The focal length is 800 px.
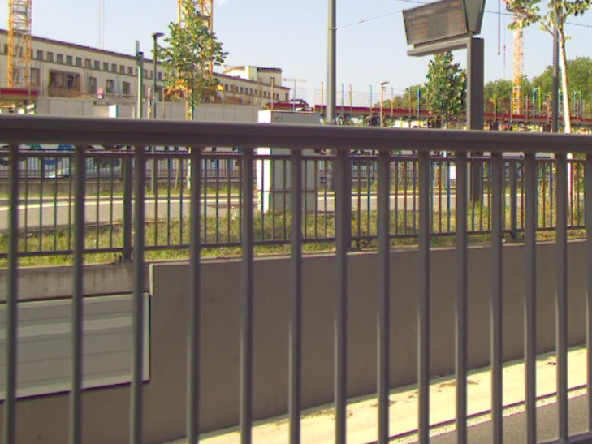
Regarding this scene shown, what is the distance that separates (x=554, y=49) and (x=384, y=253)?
5300mm

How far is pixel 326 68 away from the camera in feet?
90.4

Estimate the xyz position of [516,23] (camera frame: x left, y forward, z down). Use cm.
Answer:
(-350, 1235, -301)

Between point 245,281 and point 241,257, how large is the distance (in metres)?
0.24

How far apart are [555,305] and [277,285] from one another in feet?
13.4

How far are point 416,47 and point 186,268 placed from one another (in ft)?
24.7

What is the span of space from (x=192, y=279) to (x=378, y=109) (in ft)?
154

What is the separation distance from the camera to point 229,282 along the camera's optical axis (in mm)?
7940

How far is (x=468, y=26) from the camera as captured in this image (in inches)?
497

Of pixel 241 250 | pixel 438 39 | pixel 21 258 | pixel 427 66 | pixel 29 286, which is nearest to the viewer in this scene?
pixel 29 286

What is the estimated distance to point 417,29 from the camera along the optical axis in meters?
13.5

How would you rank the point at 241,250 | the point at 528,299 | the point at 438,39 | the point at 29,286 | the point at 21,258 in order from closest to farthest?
the point at 29,286 → the point at 21,258 → the point at 241,250 → the point at 528,299 → the point at 438,39

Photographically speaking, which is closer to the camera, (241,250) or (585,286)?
(241,250)

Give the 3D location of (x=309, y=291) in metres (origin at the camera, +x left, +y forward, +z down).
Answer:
(-0.15, 8.46, 0.70)

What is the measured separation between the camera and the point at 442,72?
30.0m

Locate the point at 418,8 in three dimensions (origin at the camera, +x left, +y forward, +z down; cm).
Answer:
(-210, 1333, -350)

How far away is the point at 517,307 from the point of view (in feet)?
32.1

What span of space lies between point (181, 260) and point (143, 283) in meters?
0.41

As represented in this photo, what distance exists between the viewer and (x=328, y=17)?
2754cm

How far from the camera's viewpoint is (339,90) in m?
51.1

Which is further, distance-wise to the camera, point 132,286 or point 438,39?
point 438,39

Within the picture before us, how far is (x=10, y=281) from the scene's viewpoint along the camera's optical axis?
7.01 metres
